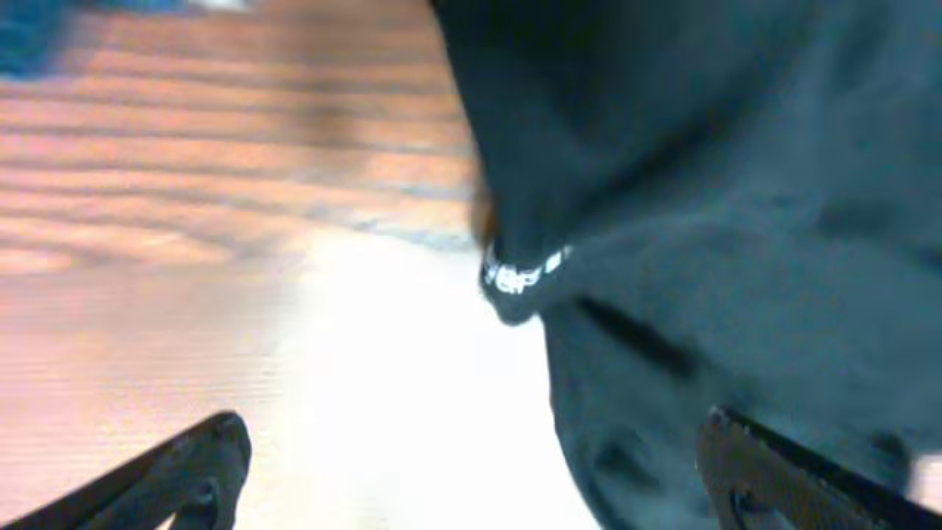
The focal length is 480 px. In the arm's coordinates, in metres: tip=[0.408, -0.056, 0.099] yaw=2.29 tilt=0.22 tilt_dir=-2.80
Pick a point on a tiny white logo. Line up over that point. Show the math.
Tiny white logo: at (524, 278)
Going straight down, the gripper lands at: (452, 283)
Gap right in the image ≈ 0.029 m
Gap up in the image ≈ 0.003 m
Image right, in the arm's axes = (cos(yaw), sin(yaw)) = (cos(2.29), sin(2.29)) = (-0.659, 0.752)
Image up, in the arm's axes = (-sin(yaw), cos(yaw)) = (-0.752, -0.659)
Move = gap right * image right + gap up * image up = 0.029 * (-0.659, 0.752) + 0.003 * (-0.752, -0.659) = (-0.021, 0.020) m
Goal = tip + move = (0.408, -0.056) + (-0.021, 0.020) = (0.387, -0.036) m
Length of the move = sqrt((-0.021)^2 + 0.020^2) = 0.029 m
Lined up to begin with (within 0.02 m)? 0.029 >= 0.02, so no
